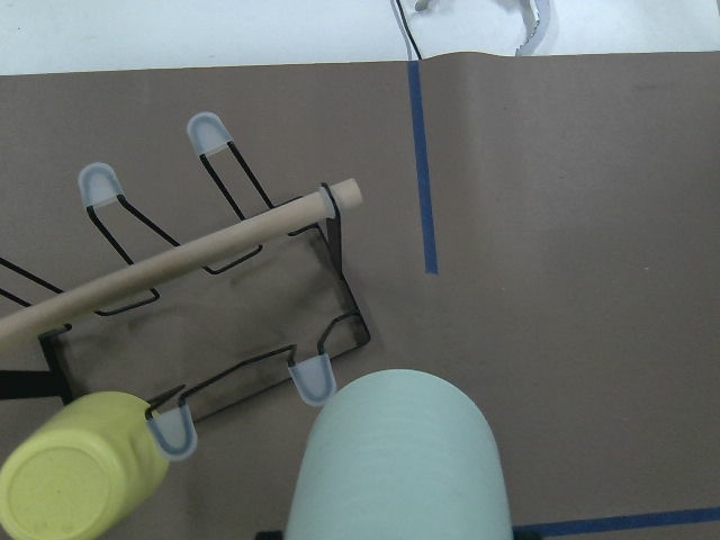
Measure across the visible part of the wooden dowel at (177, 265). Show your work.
True size ≈ 1.2 cm
Edge pixels: (171, 250), (181, 275)
Size in the image = √((181 - 171)² + (275 - 250)²) = 27 px
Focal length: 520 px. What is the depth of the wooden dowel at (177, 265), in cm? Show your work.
Distance from the camera = focal length × true size / size in the image = 520 × 1.2 / 27 = 23.1 cm
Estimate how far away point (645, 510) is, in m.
0.405
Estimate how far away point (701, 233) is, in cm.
44.9
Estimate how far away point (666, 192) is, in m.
0.455
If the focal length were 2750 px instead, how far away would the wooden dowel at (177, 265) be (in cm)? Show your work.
Distance from the camera = focal length × true size / size in the image = 2750 × 1.2 / 27 = 122.2 cm
